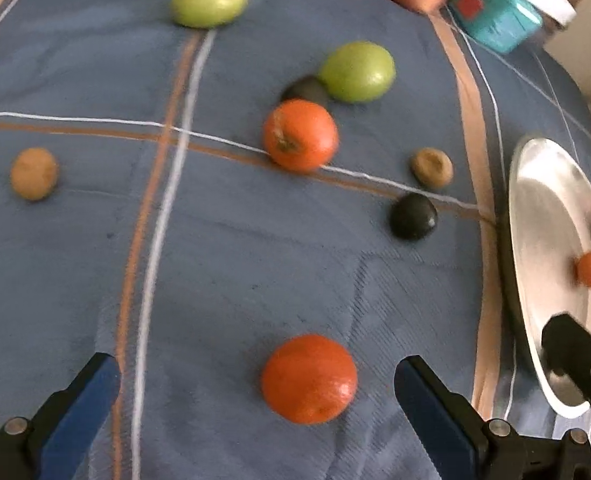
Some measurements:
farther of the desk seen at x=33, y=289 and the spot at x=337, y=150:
The spot at x=337, y=150
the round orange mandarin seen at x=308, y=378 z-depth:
11.9 cm
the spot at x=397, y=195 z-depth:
19.0 cm
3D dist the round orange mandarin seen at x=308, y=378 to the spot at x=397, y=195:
12.0 cm
